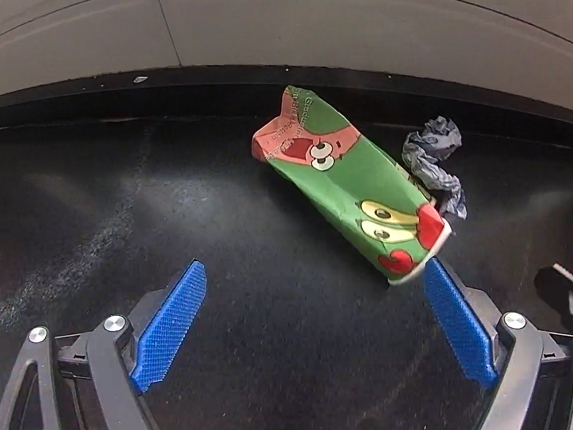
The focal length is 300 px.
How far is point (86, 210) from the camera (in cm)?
19.3
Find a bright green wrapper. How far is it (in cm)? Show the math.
Location: (361, 190)
Edges: (322, 213), (380, 150)
Apparent size = sqrt((380 - 322)^2 + (213 - 150)^2) = 86 px
Real size ≈ 4.9 cm
Distance from the camera = focal length * real size / apparent size = 300 * 4.9 / 86 = 17.1 cm
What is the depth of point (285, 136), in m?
0.187
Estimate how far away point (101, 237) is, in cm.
18.6
